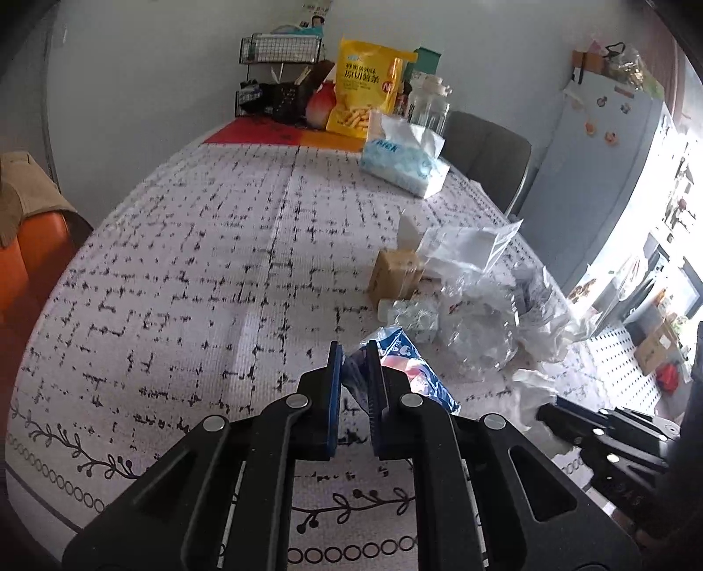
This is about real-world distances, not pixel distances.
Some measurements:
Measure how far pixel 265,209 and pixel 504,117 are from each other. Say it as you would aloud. one hundred sixteen centimetres
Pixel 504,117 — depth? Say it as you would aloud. eighty-nine centimetres
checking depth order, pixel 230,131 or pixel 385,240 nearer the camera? pixel 385,240
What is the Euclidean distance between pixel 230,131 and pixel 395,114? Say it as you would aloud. forty-five centimetres
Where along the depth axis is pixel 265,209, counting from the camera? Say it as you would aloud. thirty-two centimetres
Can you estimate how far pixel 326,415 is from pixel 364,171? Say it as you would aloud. forty-six centimetres
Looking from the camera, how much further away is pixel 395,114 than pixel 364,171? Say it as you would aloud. nineteen centimetres
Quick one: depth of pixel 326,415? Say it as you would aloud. seven centimetres
